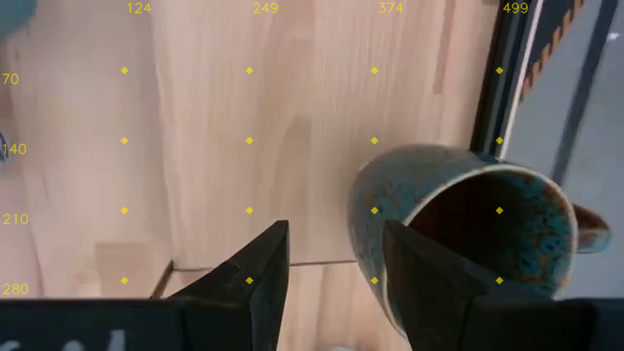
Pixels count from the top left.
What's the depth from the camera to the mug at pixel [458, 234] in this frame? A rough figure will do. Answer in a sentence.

The camera is 20 cm from the mug at pixel [458, 234].

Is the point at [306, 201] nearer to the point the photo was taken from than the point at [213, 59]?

No.

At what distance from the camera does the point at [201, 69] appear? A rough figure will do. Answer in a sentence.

I'd say 21 cm.

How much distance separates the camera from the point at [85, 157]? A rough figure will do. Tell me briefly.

Looks like 26 cm.

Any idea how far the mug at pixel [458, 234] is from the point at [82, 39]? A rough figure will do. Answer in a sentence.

I get 30 cm.

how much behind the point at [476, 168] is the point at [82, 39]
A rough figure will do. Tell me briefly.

Something like 10 cm.

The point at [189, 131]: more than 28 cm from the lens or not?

No.

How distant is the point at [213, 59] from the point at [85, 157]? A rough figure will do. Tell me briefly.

roughly 14 cm

